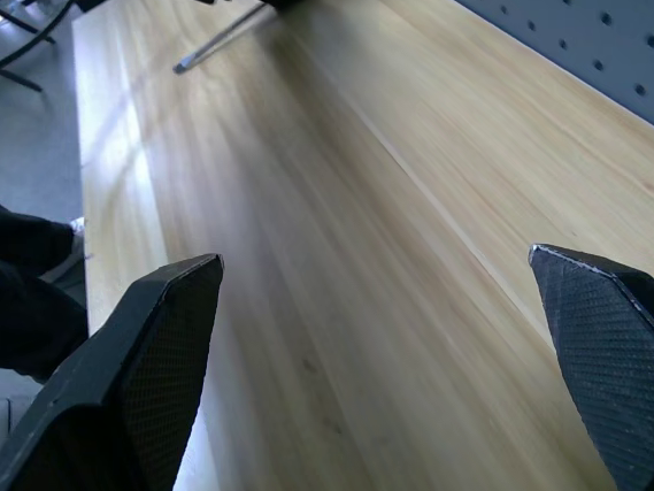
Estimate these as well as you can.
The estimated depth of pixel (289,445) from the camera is 7.1 in.
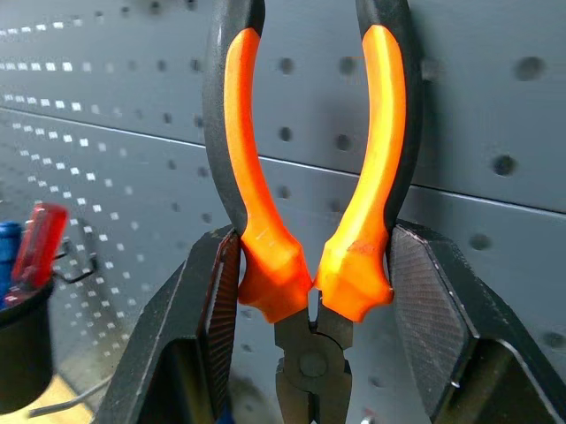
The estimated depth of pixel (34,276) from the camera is 9.6 in.
